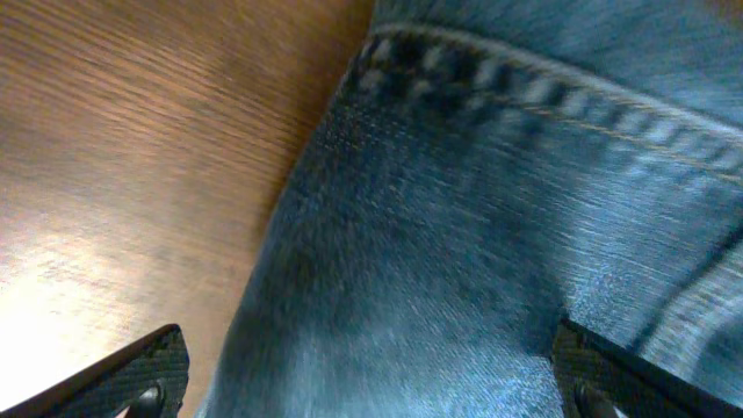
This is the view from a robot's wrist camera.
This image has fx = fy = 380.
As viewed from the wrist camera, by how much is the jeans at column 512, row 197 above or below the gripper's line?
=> In the eye-in-hand camera, the up/down gap between the gripper's aim and the jeans at column 512, row 197 is 34 millimeters up.
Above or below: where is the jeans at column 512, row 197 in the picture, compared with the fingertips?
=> The jeans at column 512, row 197 appears above the fingertips in the picture.
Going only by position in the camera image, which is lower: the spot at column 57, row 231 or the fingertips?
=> The fingertips are lower in the camera image.
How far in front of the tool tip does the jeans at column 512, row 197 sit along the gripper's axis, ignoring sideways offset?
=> Along the gripper's pointing direction, the jeans at column 512, row 197 lie ahead of the fingertips by 14 millimeters.
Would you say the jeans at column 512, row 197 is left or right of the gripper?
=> Compared with the jaws, the jeans at column 512, row 197 are off to the right.
